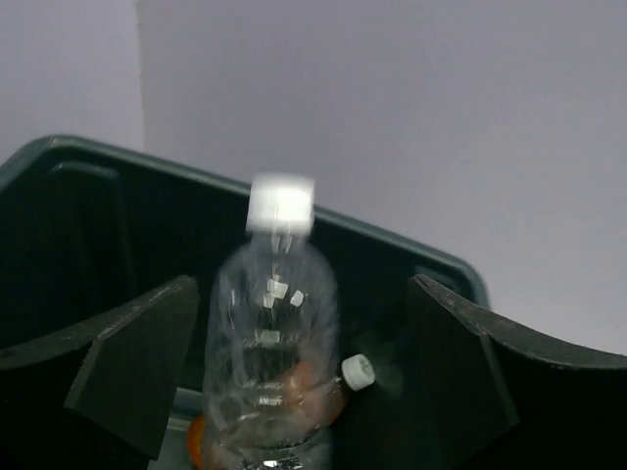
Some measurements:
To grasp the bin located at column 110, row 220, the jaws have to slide left.
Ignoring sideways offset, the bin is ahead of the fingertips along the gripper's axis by 10.5 centimeters.
